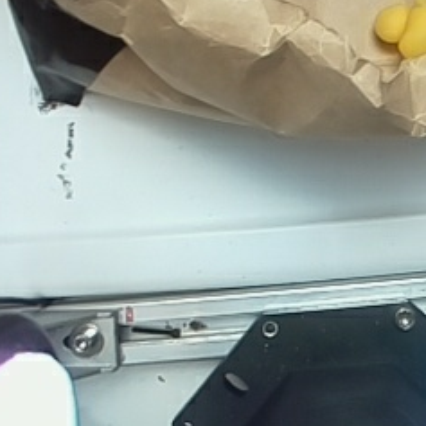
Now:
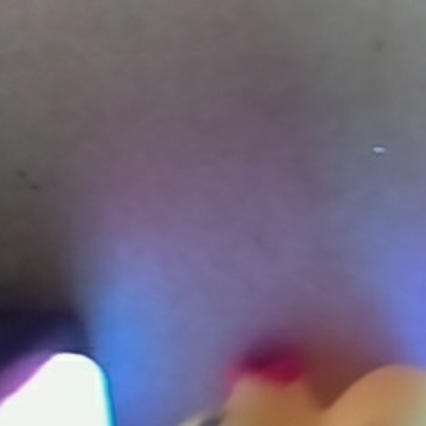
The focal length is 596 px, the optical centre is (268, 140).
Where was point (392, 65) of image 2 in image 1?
out of view
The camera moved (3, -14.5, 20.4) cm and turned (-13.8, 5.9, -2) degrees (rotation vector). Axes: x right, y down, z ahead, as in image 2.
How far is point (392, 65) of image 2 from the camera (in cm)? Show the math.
In image 1: out of view, so can't triangulate
Estimated depth ≈ 5.6 cm
